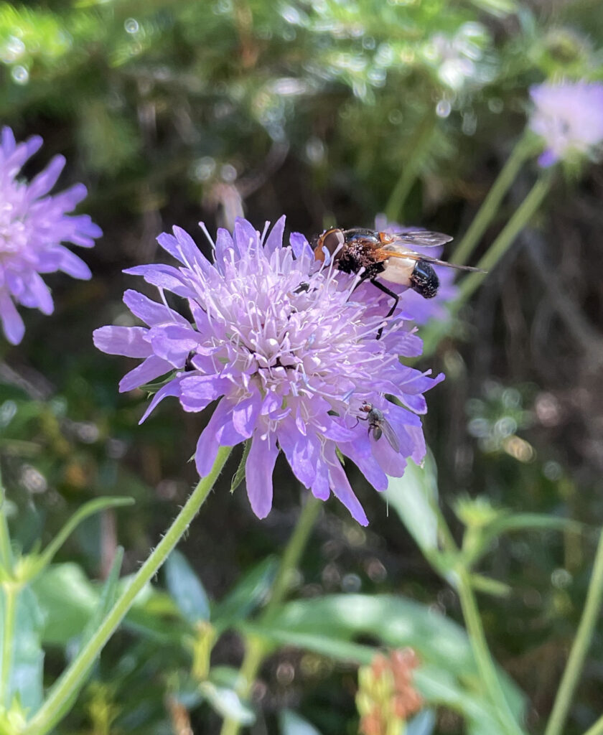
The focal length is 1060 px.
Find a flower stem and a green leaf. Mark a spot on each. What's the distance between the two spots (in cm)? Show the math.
Flower stem: pixel (489, 260), depth: about 17.3 cm
Green leaf: pixel (392, 632), depth: about 15.6 cm
Difference in the image plane: about 5.9 cm
Depth difference = 17.3 - 15.6 = 1.7 cm
Total distance = sqrt(difference in the image plane^2 + depth difference^2) = sqrt(5.9^2 + 1.7^2) = 6.1 cm
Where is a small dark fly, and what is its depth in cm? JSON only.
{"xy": [380, 425], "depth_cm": 10.6}
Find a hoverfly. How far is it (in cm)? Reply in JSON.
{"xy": [386, 258], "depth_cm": 11.7}
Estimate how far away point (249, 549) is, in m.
0.192
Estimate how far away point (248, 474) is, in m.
0.104
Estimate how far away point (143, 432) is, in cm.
17.7
